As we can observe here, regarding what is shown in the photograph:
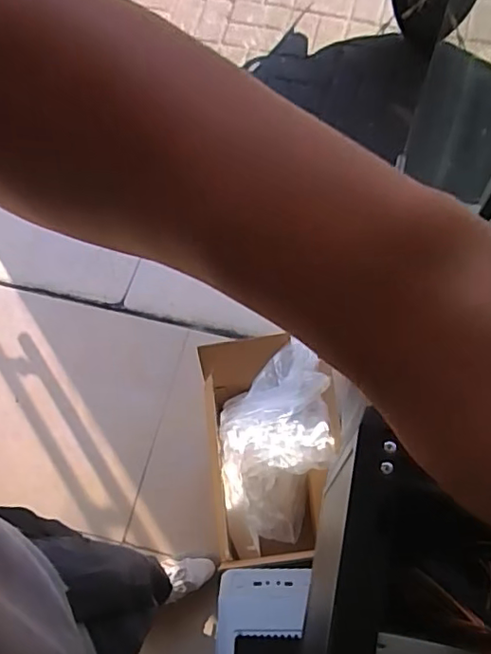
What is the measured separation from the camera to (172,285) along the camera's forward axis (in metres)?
1.525

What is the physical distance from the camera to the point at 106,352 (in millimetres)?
1470

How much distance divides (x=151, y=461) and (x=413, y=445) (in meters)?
1.257

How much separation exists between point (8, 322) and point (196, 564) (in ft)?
2.578

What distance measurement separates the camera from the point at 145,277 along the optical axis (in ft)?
5.019

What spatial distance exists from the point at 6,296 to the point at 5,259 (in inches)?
5.63

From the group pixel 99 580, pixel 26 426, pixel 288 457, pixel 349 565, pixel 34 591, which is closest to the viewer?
pixel 349 565

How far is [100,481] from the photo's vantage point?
1.311m

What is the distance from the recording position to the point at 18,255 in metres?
1.608

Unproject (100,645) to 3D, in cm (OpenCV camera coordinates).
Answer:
(-14.6, 31.9, 50.2)

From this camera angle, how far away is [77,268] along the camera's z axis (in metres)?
1.575

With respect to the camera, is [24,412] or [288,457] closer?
[288,457]

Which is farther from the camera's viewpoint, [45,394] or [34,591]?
[45,394]

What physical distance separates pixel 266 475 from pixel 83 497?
0.529 metres

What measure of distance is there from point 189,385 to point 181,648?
635 mm

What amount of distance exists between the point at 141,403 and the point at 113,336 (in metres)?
0.197

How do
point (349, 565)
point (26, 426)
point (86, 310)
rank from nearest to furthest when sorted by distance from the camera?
point (349, 565)
point (26, 426)
point (86, 310)

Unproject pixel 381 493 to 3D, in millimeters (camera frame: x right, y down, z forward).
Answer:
(59, 72, 227)

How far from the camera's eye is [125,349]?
4.822ft

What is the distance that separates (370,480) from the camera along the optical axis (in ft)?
0.755

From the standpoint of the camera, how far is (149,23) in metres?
0.206

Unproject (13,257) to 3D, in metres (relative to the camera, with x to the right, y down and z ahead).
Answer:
(-0.626, -0.165, 1.609)

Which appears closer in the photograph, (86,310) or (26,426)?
(26,426)
